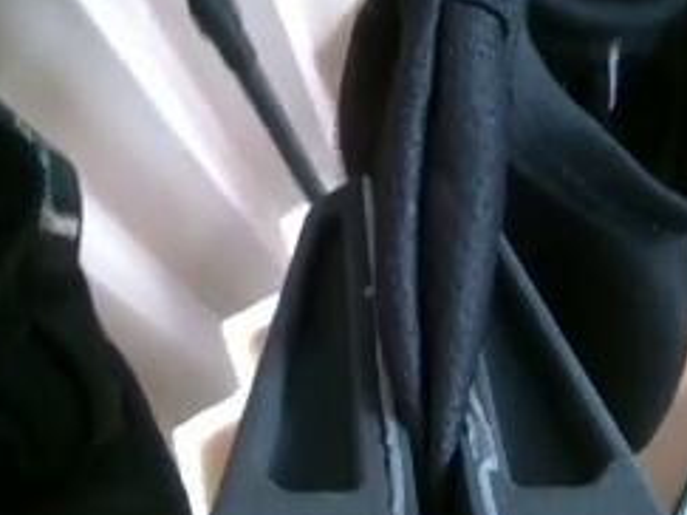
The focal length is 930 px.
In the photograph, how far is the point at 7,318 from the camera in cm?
43.2

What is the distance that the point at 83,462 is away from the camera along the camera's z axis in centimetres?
51.3

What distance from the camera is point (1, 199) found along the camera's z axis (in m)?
0.468

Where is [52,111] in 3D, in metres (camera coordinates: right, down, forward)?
(-0.273, -0.137, 0.856)

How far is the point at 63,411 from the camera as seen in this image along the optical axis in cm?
47.7

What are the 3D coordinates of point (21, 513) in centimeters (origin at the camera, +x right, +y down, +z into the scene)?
(-16.8, 13.4, 47.5)

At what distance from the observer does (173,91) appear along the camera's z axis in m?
1.000

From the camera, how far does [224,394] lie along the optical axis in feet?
4.483

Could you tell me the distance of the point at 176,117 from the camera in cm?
102.5

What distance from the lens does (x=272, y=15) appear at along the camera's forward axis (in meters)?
1.115

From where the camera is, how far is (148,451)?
2.029 feet
